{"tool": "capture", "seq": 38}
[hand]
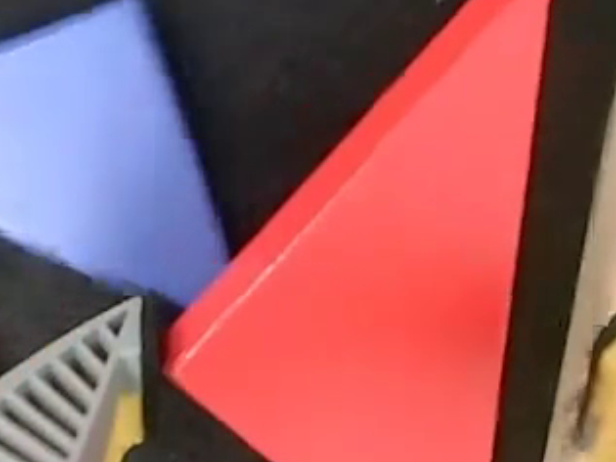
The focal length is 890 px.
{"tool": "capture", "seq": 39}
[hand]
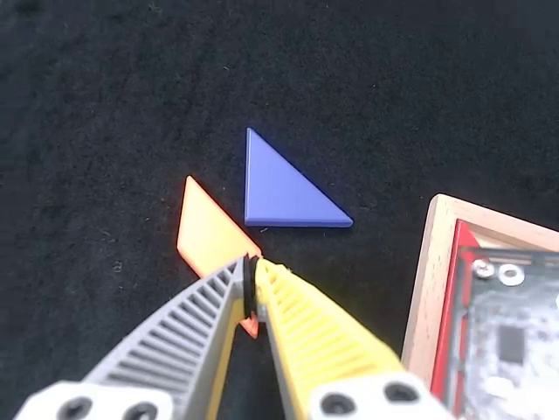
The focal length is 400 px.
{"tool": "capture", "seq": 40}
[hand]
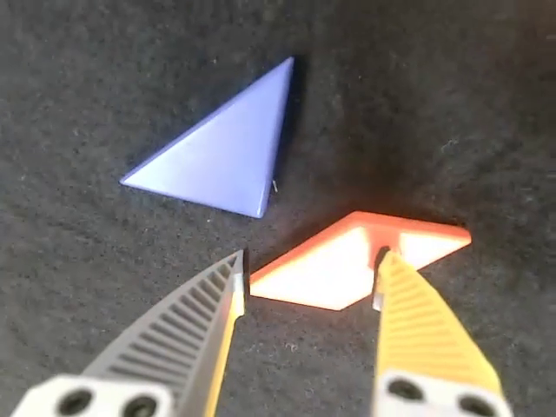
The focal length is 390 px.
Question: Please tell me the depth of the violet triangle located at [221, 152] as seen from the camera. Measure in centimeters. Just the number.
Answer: 12

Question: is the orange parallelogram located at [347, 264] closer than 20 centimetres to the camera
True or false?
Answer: true

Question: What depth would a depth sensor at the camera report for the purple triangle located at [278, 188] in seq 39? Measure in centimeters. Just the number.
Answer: 19

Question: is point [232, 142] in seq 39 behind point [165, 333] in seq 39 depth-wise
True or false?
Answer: true

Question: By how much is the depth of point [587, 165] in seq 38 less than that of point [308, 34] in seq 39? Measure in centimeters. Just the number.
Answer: 10

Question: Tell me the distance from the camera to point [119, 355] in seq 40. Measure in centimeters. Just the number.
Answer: 8

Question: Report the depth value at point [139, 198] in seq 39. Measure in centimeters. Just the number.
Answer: 19

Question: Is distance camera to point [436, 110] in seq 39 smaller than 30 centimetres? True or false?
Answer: true

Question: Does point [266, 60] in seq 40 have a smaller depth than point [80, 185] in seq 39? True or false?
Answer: true

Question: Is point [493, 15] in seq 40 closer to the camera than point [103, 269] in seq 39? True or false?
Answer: true

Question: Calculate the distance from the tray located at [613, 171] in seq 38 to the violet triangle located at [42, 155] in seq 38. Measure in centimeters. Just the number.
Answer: 8

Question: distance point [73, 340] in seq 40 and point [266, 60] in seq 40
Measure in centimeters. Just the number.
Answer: 16

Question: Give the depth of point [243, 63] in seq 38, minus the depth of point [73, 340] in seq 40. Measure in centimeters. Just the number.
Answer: -7

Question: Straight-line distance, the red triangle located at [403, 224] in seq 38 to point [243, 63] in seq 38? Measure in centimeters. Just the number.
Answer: 3

